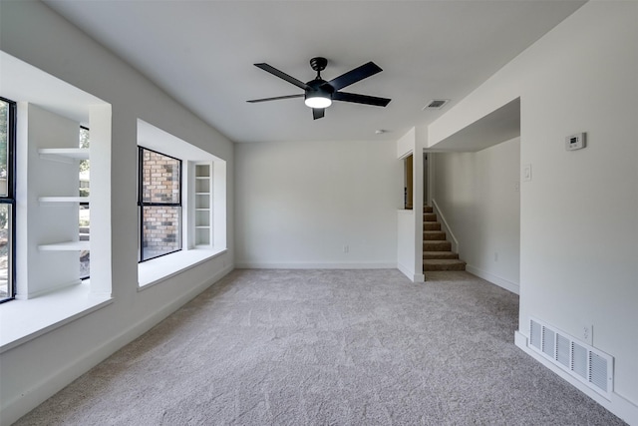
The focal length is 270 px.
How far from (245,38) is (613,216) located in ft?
8.63

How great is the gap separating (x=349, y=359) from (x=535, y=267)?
5.39 ft

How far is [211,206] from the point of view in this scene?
485cm

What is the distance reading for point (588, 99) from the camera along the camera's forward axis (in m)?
1.70

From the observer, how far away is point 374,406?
5.28 feet

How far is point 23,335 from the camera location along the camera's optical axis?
1.54 metres

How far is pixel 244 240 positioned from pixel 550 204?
4.62 m

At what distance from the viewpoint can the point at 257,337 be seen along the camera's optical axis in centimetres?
246

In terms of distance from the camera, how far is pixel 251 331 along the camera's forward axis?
2.58 metres

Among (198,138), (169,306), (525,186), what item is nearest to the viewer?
(525,186)

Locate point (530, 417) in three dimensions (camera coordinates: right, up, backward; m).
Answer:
(1.19, -1.15, -1.53)

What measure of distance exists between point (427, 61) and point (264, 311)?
117 inches

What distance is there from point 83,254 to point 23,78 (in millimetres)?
1746

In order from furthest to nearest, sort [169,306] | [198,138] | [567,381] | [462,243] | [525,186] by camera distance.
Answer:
[462,243] → [198,138] → [169,306] → [525,186] → [567,381]

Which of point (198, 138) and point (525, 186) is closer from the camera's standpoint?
point (525, 186)

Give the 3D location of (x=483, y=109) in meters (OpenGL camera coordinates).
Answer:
(1.69, 1.06, -2.78)

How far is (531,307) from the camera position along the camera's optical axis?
2195mm

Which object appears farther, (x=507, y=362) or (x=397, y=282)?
(x=397, y=282)

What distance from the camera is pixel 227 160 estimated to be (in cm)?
489

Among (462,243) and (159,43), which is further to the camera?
(462,243)

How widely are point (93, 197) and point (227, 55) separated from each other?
1.58 m

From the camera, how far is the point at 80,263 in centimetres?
266

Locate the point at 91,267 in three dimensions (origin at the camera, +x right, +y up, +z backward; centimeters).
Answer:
(-183, -44, -218)
